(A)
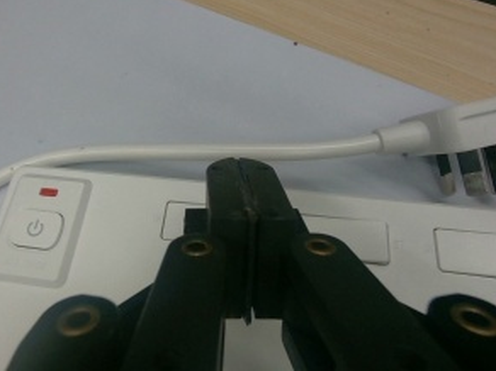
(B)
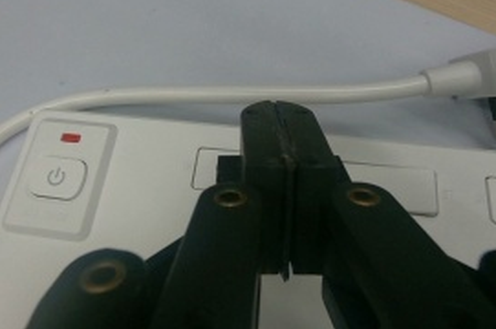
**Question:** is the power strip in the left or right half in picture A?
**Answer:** left

